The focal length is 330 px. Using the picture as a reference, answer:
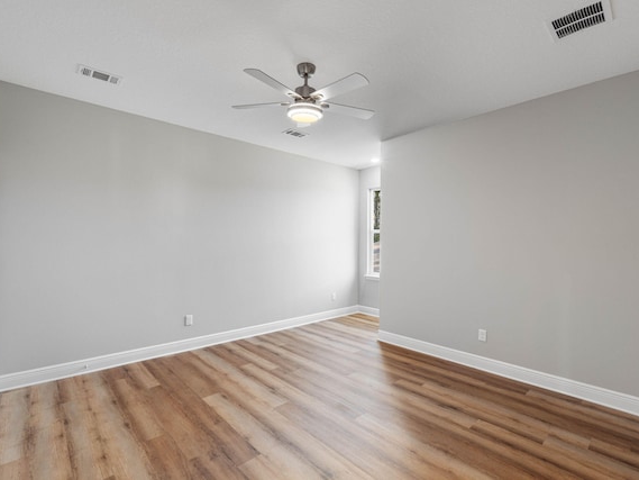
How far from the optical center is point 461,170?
380 centimetres

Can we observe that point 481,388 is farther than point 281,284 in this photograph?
No

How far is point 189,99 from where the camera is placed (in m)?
3.44

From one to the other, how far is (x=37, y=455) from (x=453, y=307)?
383 cm

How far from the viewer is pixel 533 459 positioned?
82.7 inches

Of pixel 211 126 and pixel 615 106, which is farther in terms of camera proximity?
pixel 211 126

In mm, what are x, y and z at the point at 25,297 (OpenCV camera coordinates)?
(-2805, 548, 3229)

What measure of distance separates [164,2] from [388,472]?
317cm

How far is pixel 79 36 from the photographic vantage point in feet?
7.92

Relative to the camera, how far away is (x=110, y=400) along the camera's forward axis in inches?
115

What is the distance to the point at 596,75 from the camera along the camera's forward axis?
2770 millimetres

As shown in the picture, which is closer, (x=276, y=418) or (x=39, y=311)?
(x=276, y=418)

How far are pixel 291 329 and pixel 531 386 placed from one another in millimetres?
3247

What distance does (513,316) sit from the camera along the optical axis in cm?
336

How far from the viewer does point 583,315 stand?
291cm

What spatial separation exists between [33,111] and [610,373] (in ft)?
18.9

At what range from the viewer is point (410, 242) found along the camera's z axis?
4329 millimetres

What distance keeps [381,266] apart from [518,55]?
9.45 ft

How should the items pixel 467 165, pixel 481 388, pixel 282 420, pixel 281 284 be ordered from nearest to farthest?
pixel 282 420, pixel 481 388, pixel 467 165, pixel 281 284

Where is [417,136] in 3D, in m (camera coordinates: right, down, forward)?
(1.26, -1.33, 4.26)

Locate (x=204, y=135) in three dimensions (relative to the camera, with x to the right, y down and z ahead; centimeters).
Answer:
(-152, -139, 445)

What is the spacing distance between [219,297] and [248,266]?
23.7 inches

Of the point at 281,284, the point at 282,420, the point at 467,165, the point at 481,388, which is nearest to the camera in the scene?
the point at 282,420
